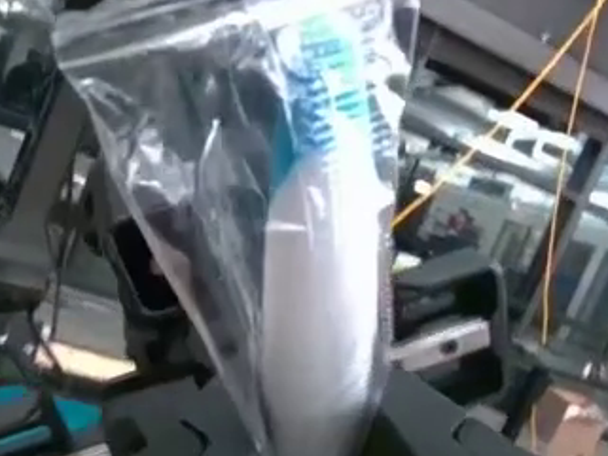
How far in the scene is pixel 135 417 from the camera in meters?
0.168

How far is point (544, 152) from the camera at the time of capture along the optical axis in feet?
13.054

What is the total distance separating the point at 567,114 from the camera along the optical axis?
154.47 inches

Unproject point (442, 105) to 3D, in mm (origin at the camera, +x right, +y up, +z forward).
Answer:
(818, 733, 3793)

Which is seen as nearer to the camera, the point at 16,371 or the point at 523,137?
the point at 16,371

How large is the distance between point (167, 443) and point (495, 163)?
4056 mm

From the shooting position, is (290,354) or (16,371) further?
(16,371)

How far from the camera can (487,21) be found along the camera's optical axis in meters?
3.626

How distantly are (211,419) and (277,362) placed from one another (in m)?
0.011

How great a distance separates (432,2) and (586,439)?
2.974m

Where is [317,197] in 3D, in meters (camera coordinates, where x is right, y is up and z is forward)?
(0.001, 0.004, 0.075)

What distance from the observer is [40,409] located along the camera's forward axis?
17.5cm

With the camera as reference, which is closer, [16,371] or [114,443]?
[114,443]

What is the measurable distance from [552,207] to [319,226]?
4.293m

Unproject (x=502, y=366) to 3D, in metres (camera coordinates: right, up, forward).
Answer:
(0.067, -0.047, 0.212)

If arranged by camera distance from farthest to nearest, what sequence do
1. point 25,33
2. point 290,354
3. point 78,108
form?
point 25,33
point 78,108
point 290,354

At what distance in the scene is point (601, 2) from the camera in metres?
3.781

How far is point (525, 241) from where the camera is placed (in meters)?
4.036

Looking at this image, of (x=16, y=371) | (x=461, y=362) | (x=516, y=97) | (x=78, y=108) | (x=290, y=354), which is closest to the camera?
(x=290, y=354)

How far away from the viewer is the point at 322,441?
7.9 cm

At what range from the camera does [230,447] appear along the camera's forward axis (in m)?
0.065

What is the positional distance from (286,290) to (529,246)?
166.50 inches

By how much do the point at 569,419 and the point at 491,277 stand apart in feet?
14.571
